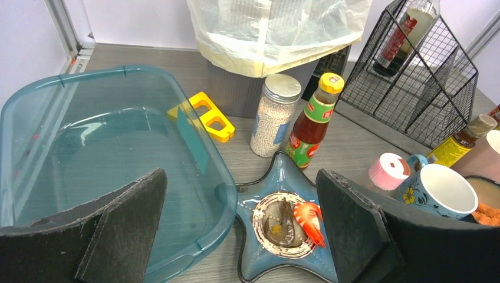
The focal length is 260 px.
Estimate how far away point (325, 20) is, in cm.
36.4
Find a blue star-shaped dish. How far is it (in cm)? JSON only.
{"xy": [283, 183], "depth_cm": 42.7}
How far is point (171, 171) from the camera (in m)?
0.43
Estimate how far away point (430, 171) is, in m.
0.38
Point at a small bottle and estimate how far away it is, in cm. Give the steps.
Location: (459, 144)
Edge pixels: (455, 133), (469, 149)
Size in the image = √((469 − 455)² + (149 − 133)²) = 21 px
Real size ≈ 3.6 cm
Distance = focal length × real size ÷ size in the image = 260 × 3.6 ÷ 21 = 44.6 cm
